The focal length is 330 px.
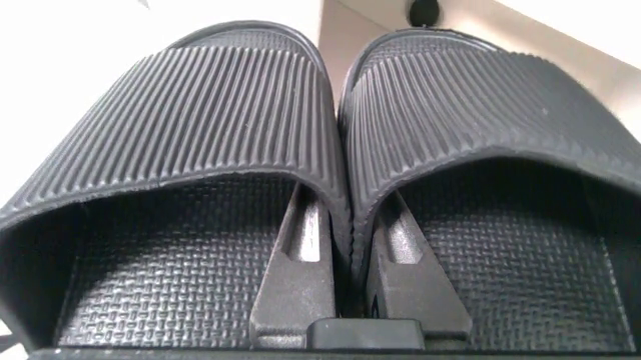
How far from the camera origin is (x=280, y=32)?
15.2 centimetres

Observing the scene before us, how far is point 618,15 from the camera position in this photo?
24.5 cm

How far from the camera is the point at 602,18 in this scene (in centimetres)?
24.8

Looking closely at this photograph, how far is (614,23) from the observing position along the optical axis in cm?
24.6
